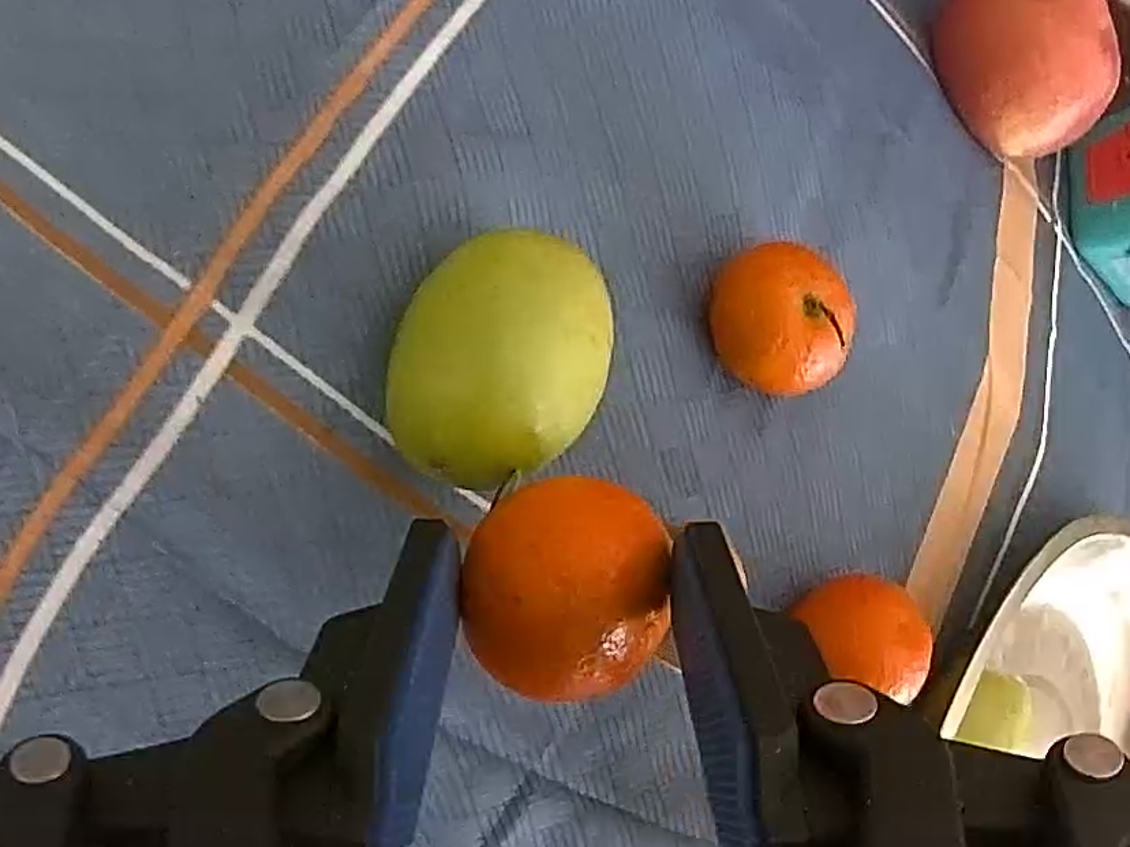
Q: If you stretched a string from the orange at pixel (567, 565) straight to the green fruit at pixel (498, 362), how long would it be?
A: 4.2 centimetres.
Q: How much is the width of the green fruit at pixel (498, 362)?
A: 3.9 centimetres.
